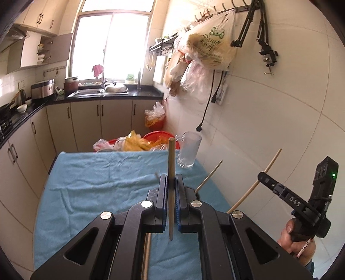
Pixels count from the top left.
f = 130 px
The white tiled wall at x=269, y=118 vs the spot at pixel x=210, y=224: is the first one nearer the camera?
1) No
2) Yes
1)
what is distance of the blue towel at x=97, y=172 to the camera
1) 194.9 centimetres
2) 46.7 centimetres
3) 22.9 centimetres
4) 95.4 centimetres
2)
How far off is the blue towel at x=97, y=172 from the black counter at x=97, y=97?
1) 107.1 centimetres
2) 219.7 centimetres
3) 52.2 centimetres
1)
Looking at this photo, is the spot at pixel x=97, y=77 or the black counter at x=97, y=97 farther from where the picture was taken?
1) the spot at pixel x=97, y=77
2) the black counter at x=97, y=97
1)
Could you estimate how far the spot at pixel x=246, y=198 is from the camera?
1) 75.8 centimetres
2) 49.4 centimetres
2)
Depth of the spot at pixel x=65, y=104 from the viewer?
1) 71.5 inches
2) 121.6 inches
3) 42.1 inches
3)
